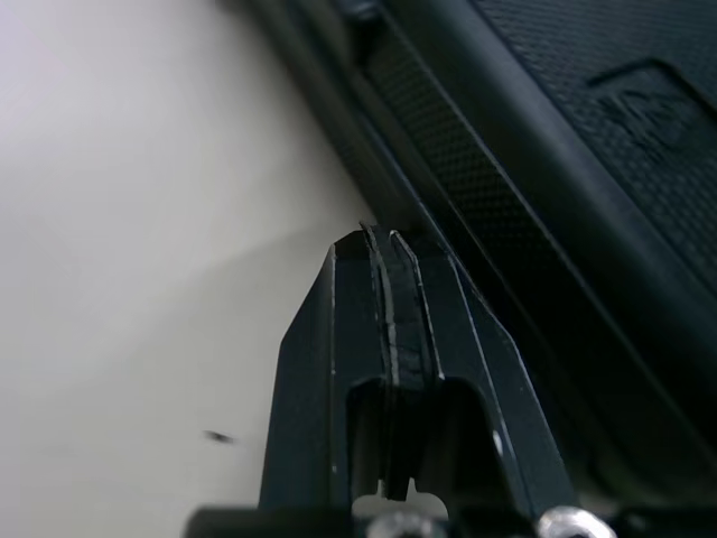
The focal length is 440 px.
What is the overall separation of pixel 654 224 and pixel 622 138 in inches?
0.68

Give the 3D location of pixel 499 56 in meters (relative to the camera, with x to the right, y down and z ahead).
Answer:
(0.024, -0.036, 0.074)

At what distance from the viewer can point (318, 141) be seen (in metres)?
0.124

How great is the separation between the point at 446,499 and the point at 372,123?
0.075 m

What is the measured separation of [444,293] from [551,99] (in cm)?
4.0

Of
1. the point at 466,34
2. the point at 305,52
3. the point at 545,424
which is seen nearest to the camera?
the point at 545,424

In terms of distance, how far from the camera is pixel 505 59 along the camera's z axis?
7.5 centimetres

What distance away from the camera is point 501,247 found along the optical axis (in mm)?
74

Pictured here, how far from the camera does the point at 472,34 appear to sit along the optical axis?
0.248ft

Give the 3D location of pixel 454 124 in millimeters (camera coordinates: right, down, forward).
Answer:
(17, -25, 77)

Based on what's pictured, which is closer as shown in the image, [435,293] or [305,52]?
[435,293]

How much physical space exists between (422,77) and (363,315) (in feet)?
0.155

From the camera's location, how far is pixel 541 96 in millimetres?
73

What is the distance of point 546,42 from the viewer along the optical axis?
8.2cm

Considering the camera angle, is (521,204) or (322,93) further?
(322,93)

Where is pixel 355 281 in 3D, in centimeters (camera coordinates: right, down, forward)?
(-0.1, 0.2, 6.7)

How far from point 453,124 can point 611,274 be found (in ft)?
0.118

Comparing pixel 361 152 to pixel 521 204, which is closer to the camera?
pixel 521 204

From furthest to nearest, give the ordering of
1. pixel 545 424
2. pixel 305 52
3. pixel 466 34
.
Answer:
pixel 305 52 > pixel 466 34 > pixel 545 424

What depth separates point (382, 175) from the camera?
0.098m

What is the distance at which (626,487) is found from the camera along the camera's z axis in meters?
0.068

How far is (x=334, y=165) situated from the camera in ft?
0.399

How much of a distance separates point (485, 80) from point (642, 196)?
3.2 centimetres
